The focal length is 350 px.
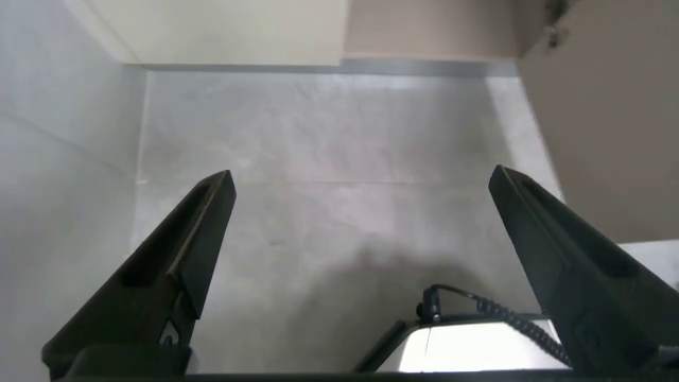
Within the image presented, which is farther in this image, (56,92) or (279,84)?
(279,84)

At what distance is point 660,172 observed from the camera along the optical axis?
46.2 cm

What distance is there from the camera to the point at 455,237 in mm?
746

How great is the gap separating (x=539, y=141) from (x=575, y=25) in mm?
297

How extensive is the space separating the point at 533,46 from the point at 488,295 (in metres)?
0.51

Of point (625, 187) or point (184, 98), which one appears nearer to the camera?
point (625, 187)

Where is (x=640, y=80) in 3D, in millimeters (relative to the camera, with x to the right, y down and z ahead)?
(413, -157, 467)

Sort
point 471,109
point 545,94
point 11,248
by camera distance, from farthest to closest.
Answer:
point 471,109 > point 545,94 > point 11,248

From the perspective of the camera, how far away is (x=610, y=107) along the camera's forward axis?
518mm

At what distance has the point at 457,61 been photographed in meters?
0.71

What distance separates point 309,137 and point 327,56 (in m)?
0.18

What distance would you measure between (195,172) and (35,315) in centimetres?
35.5

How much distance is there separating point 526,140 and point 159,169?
82.5 cm

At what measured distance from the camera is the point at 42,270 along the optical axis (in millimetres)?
495

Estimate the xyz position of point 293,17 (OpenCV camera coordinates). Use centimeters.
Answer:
(-7.4, -28.7, 55.5)

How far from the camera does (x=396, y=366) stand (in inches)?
18.01

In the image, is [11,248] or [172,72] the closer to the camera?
[11,248]

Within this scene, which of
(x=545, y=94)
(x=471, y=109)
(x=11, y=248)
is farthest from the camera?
(x=471, y=109)

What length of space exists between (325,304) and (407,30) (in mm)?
581

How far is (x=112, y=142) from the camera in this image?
642 millimetres

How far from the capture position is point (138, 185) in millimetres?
721

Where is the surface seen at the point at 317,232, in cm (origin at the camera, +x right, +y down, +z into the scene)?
(-4.5, 8.0, 72.8)

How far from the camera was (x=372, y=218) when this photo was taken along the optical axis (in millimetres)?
742
